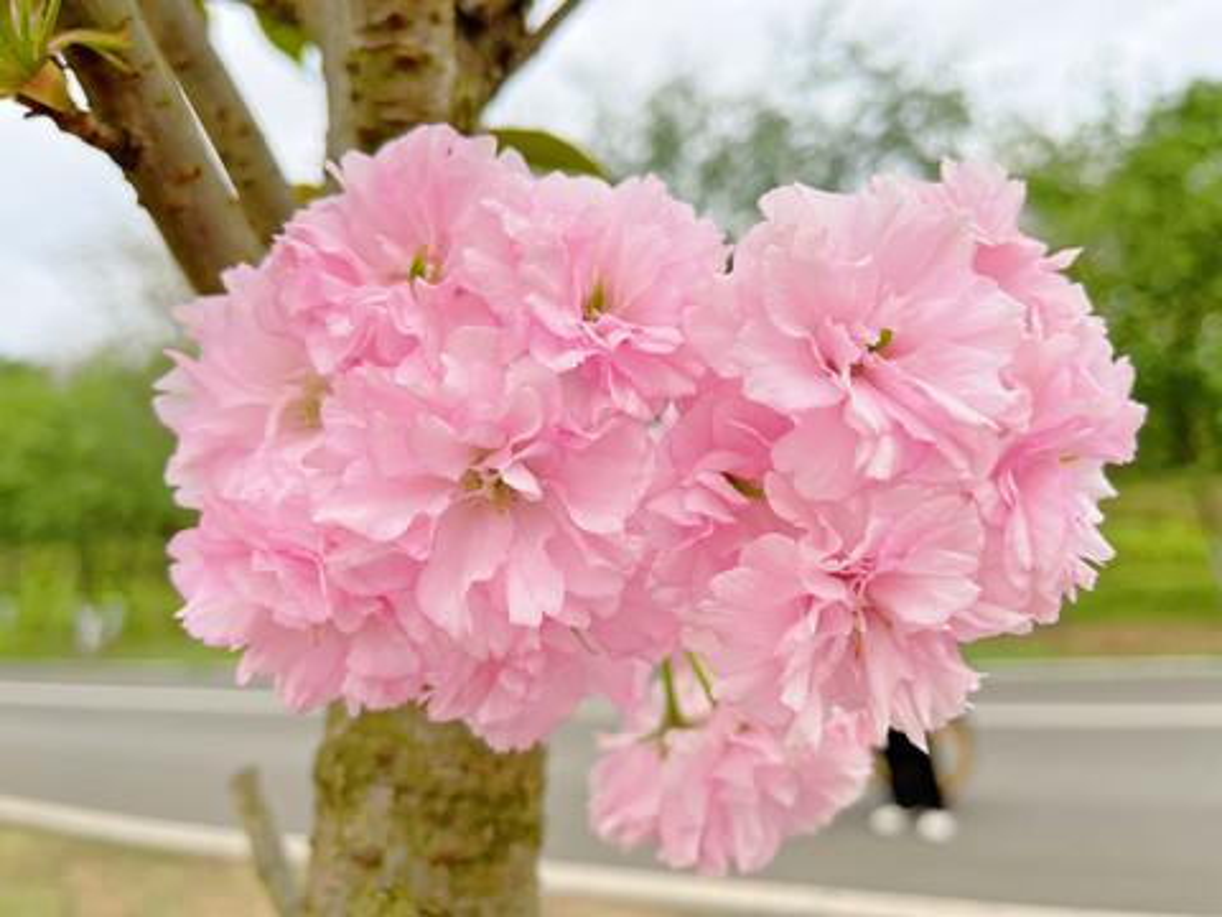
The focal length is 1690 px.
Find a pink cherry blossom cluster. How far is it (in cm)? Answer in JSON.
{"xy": [647, 472], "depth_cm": 24.4}
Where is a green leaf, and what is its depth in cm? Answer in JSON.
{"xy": [548, 151], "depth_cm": 37.1}
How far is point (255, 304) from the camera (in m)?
0.271
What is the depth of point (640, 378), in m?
0.248
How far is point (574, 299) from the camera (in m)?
0.249
